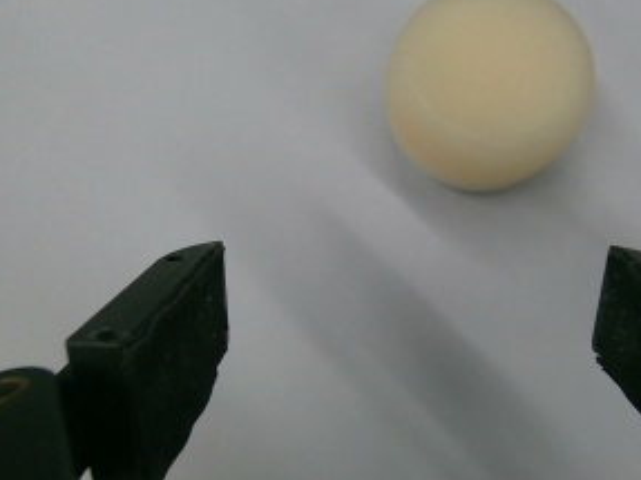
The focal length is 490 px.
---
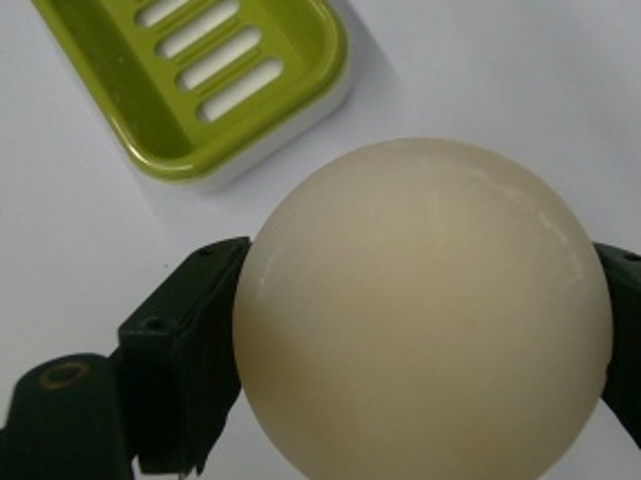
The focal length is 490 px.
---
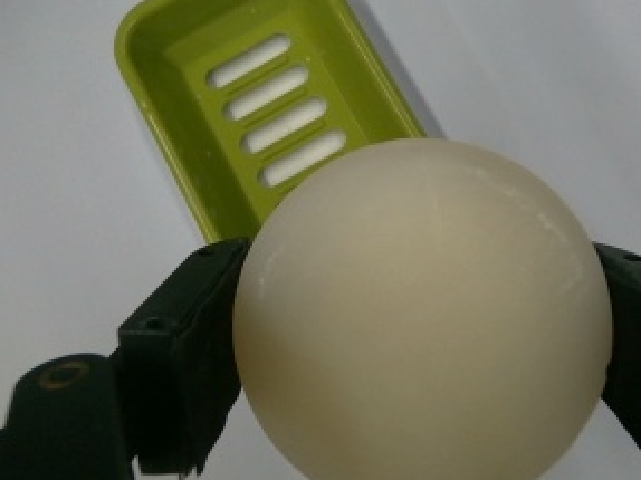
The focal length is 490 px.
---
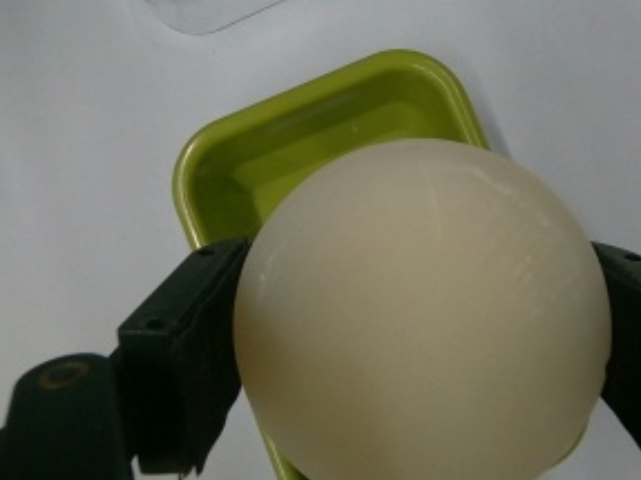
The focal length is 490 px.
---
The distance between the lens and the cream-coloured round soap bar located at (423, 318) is 7.4 centimetres.
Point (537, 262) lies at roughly 7.3 centimetres from the camera.
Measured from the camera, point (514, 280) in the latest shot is 7.3 centimetres away.
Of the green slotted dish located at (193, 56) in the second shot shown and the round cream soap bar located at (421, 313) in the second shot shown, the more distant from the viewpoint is the green slotted dish.
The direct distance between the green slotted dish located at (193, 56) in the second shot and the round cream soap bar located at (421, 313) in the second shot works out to 17.7 centimetres.
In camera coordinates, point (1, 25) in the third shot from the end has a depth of 23.9 centimetres.
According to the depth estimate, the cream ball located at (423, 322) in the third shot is 7.4 centimetres from the camera.
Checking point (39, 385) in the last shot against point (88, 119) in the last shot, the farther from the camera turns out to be point (88, 119) in the last shot.
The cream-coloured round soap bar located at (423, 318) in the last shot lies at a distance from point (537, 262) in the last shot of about 2.0 centimetres.
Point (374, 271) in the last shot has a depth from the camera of 7.5 centimetres.
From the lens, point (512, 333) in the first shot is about 15.3 centimetres away.
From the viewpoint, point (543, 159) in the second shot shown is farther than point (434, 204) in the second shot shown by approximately 11.9 centimetres.
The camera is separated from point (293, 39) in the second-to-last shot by 21.9 centimetres.
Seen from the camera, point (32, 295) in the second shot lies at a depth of 22.5 centimetres.
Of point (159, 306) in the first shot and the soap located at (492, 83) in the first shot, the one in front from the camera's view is point (159, 306) in the first shot.
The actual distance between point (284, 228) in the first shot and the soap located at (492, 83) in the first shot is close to 8.3 centimetres.
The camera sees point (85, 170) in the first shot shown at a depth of 18.7 centimetres.
